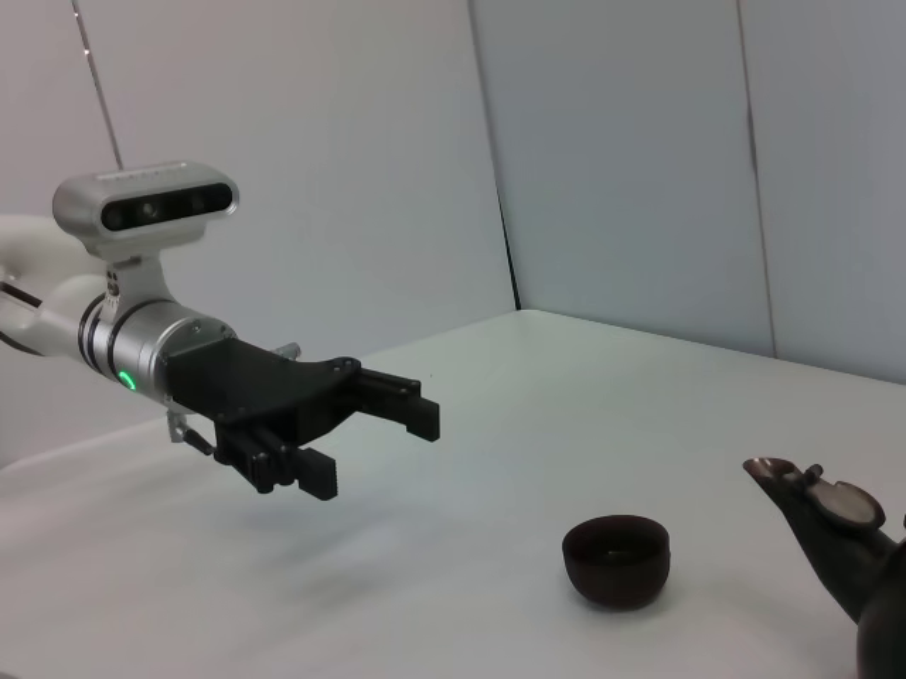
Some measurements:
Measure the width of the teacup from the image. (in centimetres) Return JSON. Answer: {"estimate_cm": 4.8}
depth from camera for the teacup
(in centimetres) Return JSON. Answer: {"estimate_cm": 42.7}
